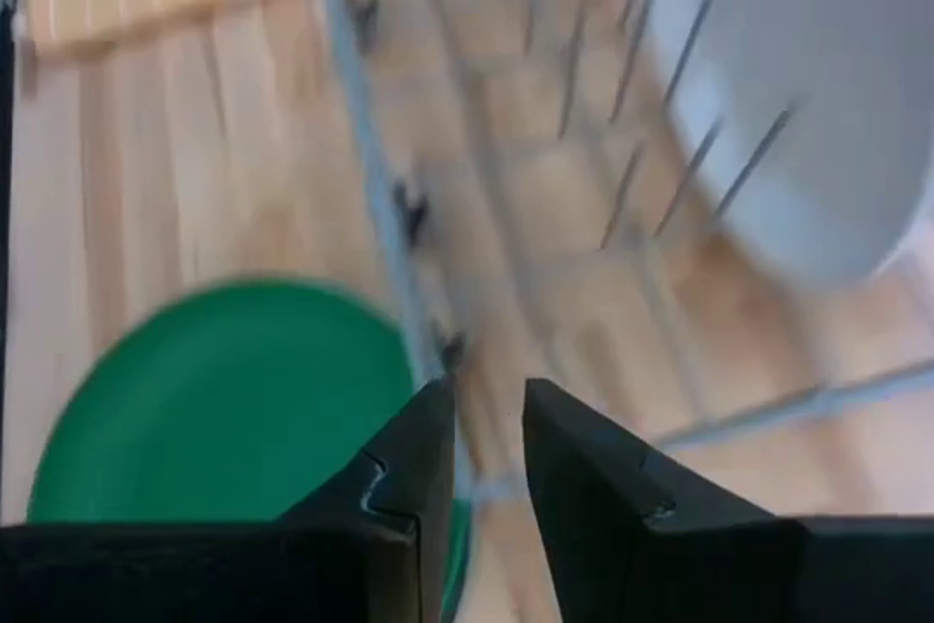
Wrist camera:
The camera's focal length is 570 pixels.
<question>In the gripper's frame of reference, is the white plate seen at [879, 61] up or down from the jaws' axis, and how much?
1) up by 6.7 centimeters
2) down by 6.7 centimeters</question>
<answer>1</answer>
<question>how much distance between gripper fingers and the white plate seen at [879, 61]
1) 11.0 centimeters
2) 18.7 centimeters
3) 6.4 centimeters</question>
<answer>2</answer>
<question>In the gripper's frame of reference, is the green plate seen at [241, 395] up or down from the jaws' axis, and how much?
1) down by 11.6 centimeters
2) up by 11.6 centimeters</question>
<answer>1</answer>
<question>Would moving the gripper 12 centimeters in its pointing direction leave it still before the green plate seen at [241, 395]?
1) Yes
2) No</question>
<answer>1</answer>
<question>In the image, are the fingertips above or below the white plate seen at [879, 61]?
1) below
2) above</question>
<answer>1</answer>
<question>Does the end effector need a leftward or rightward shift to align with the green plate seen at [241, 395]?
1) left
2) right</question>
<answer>1</answer>
